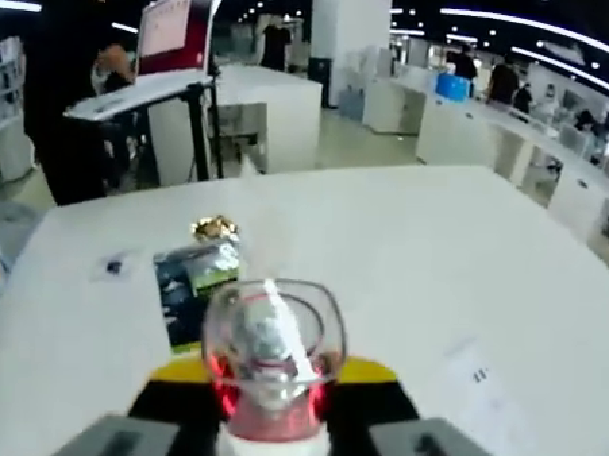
Question: I want to know how far the surface at (151, 367) is from the camera. (in feet) Number only.
Answer: 0.7

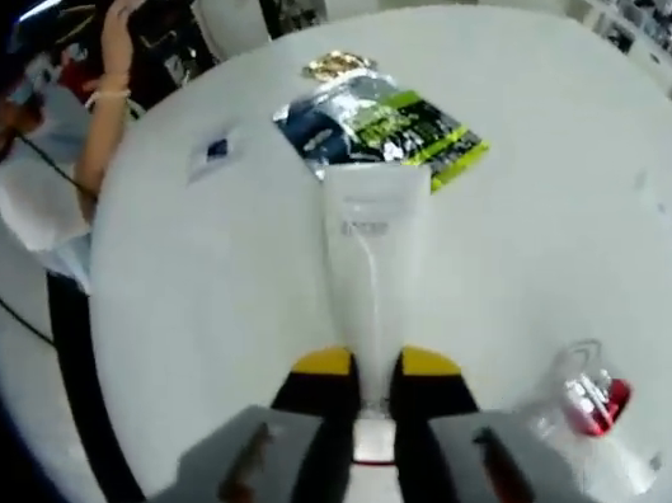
Question: I want to know how far the surface at (264, 230) is from the camera. (in feet) Number only.
Answer: 0.6

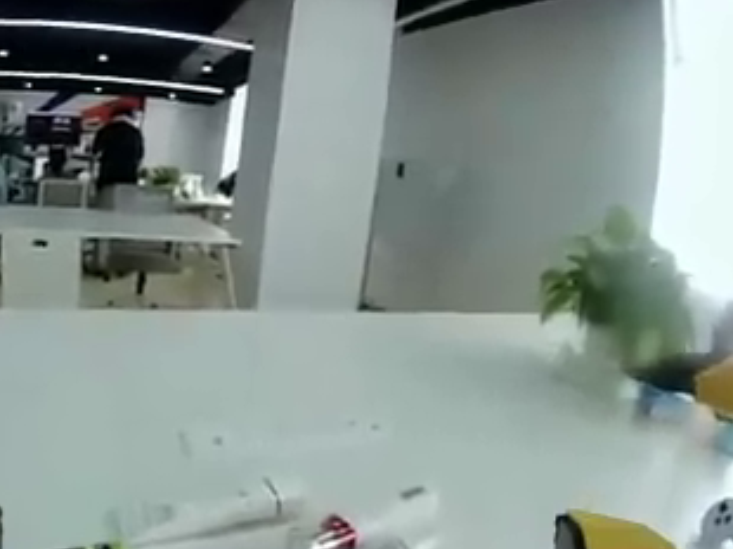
Question: I want to know how far the surface at (509, 91) is from the camera. (in feet) Number only.
Answer: 9.6

